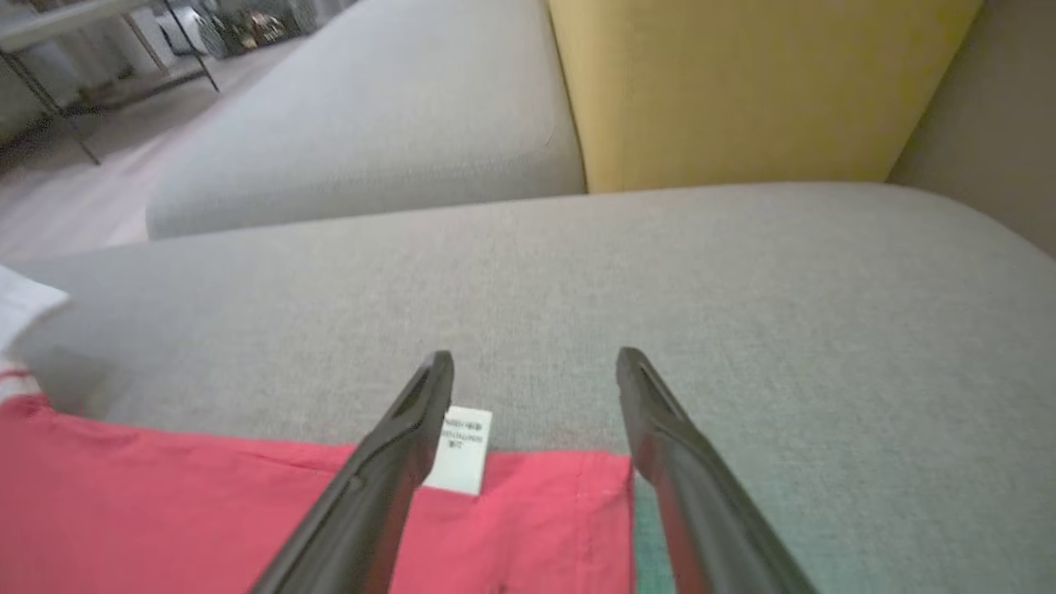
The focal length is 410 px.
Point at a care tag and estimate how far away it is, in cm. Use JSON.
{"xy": [462, 445], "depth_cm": 16.5}
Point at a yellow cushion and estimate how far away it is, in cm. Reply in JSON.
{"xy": [743, 82], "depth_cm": 33.0}
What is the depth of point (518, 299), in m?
0.232
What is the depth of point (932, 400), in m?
0.172
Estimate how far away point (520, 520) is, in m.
0.147
